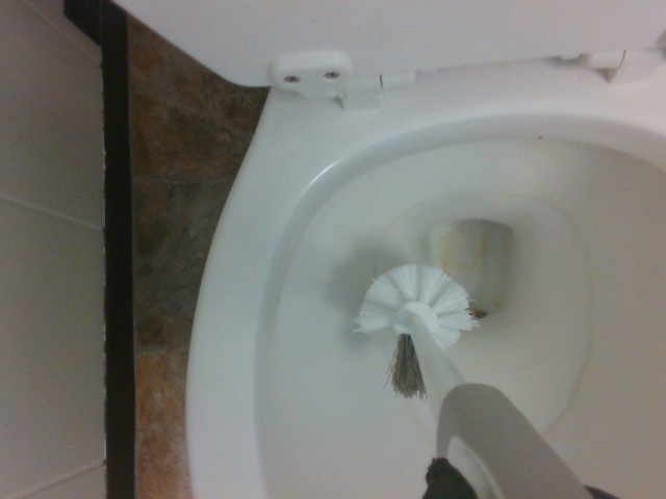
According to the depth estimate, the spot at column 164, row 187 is 742 millimeters from the camera.
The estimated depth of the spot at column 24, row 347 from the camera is 520 millimeters.
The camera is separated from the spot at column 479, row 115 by 351 millimeters.
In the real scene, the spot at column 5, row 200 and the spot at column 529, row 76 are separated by 412 millimeters, point to point.
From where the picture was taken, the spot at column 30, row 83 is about 568 millimeters away.
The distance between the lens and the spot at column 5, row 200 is 514 millimeters.
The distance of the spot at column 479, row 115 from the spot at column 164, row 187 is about 481 millimeters.
